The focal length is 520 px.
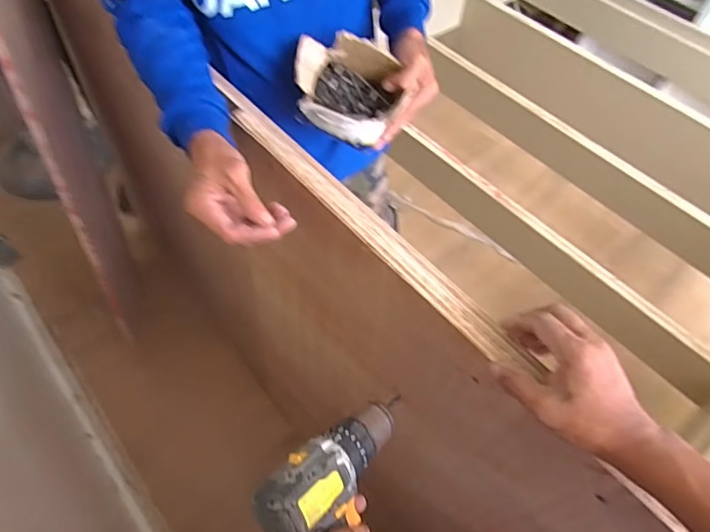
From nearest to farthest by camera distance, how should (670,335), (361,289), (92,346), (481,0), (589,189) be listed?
(361,289), (670,335), (92,346), (589,189), (481,0)

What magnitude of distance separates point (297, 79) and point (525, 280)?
140.1 cm

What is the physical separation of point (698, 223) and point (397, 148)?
0.90 meters

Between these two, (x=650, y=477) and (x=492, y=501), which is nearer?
(x=650, y=477)

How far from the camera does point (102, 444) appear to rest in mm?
1392

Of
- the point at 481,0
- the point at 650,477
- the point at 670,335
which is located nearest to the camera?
the point at 650,477

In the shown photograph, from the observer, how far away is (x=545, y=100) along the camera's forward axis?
7.103 ft

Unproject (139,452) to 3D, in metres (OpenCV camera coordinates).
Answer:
(-0.644, 0.558, 1.523)

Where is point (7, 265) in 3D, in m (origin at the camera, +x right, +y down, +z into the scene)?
(-1.143, -0.001, 1.662)

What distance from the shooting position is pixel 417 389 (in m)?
0.67

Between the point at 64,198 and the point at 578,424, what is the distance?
1.02 m

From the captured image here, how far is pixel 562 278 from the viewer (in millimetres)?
1458

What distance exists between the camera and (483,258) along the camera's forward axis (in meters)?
1.93

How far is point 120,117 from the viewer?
135.2cm

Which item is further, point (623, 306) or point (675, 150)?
point (675, 150)

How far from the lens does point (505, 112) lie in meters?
1.85

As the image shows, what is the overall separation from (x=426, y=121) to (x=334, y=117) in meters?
1.49

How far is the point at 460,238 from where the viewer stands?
6.418 ft

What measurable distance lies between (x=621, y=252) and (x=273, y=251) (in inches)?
60.57

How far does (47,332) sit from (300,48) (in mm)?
1328

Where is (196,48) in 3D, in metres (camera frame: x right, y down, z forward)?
(-0.211, -0.290, 0.680)

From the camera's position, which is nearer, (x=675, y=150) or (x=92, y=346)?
(x=92, y=346)

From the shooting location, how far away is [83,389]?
1482 mm
